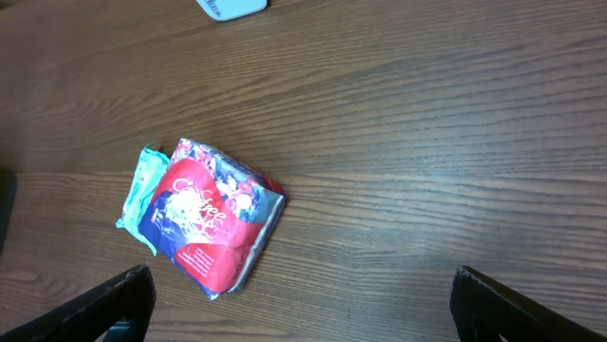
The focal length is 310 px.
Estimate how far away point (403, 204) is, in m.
0.29
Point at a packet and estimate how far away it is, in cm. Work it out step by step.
Pixel: (210, 218)
Opposite edges: (180, 268), (239, 162)
Size in the image = sqrt((239 - 180)^2 + (268 - 162)^2) = 121 px
Physical size: about 12.0 cm
Distance from the camera = focal length * physical size / size in the image = 310 * 12.0 / 121 = 30.7 cm
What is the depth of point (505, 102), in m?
0.27
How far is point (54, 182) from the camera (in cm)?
50.5
